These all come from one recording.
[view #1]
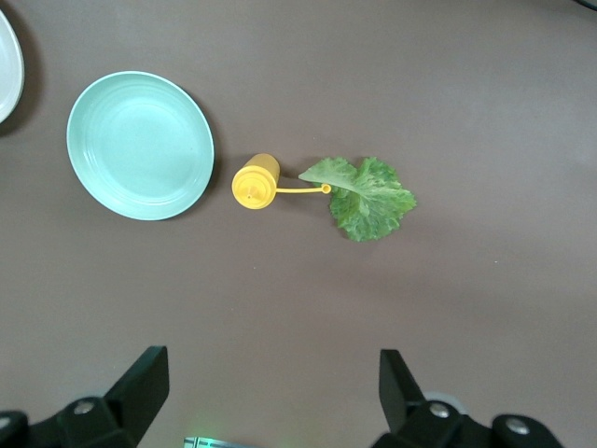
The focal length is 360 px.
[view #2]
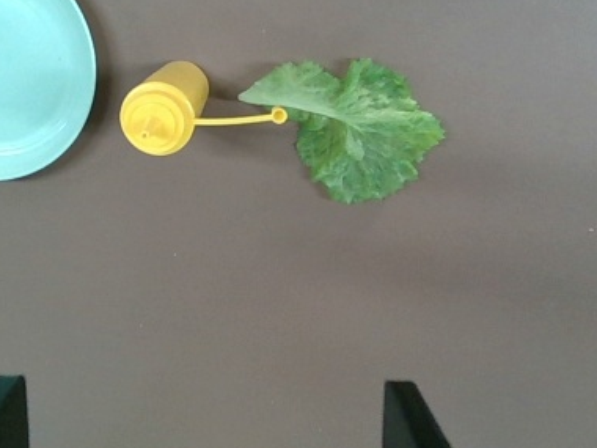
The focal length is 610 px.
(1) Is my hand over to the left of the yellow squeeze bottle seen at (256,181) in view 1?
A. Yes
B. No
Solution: B. No
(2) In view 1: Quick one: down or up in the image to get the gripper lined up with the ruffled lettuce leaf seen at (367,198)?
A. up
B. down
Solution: A. up
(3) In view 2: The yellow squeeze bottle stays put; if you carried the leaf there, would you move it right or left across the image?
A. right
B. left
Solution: B. left
